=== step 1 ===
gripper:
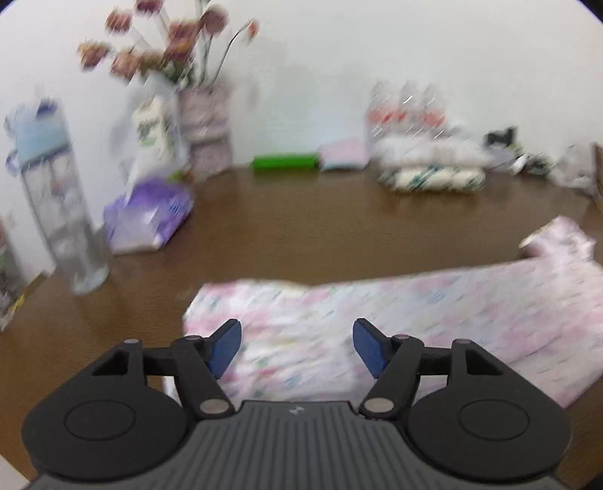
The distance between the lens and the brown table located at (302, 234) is 35.3 cm.
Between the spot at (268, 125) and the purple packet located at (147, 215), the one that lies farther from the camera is the spot at (268, 125).
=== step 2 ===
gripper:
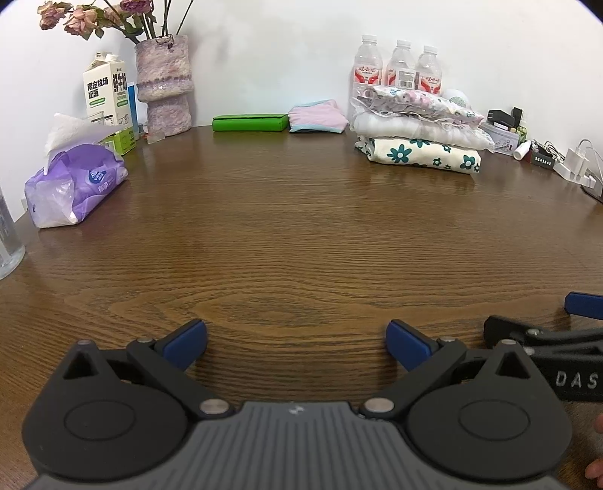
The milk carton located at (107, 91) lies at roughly 37.4 cm from the camera.
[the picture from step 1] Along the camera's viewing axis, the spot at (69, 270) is 24.7 cm out.
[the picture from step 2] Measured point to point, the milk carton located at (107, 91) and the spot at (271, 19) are 38.8 cm apart.
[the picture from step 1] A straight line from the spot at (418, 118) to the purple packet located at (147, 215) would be 66.6 cm long.
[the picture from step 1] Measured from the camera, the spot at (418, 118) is 63.1 cm away.
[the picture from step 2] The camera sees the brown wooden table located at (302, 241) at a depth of 22.9 cm.
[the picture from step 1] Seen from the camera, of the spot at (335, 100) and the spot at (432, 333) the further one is the spot at (335, 100).
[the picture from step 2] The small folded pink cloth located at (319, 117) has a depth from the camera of 53.8 cm.
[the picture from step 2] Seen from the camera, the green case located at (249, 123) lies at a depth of 52.5 cm.
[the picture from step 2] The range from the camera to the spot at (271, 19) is 47.4 cm.
